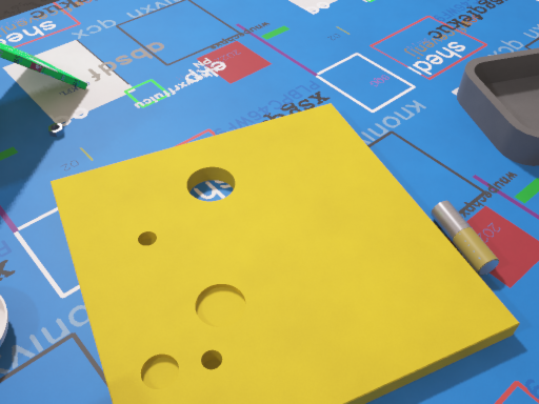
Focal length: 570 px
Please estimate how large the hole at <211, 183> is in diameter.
approx. 3 cm
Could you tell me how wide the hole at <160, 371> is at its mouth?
approx. 2 cm
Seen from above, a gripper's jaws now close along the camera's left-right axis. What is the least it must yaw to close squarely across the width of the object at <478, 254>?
approx. 23 deg
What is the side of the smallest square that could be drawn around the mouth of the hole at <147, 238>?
approx. 1 cm
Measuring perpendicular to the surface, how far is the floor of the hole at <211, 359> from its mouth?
approx. 1 cm
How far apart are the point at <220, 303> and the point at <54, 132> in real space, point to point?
approx. 19 cm
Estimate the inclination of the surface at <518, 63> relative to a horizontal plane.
approx. 90 deg
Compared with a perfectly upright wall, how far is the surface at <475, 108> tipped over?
approx. 0 deg
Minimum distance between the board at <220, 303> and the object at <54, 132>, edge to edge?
approx. 6 cm
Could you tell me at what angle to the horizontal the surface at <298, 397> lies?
approx. 0 deg
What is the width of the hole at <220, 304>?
approx. 3 cm
